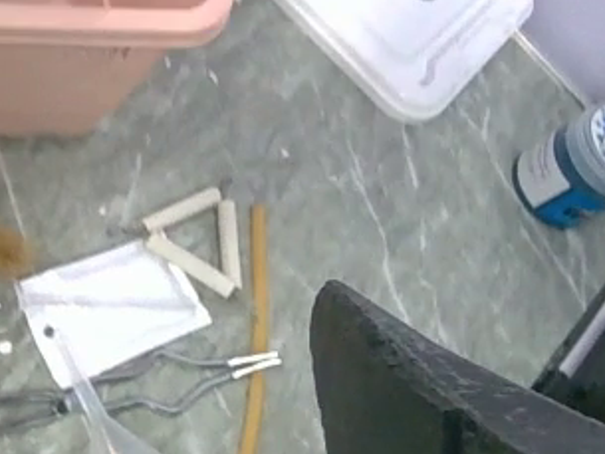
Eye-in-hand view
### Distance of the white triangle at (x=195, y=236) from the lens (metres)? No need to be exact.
I'd say 0.50 m.

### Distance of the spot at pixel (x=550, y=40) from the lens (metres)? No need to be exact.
I'd say 0.75 m.

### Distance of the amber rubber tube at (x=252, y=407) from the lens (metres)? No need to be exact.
I'd say 0.47 m.

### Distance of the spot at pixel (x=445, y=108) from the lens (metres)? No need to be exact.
I'd say 0.63 m.

